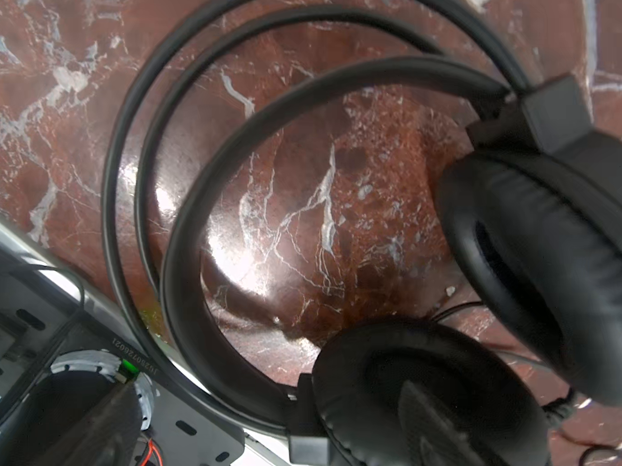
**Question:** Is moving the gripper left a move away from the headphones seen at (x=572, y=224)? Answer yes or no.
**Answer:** yes

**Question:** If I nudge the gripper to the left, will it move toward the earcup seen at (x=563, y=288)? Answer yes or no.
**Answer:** no

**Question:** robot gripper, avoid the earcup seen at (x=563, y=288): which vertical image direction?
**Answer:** down

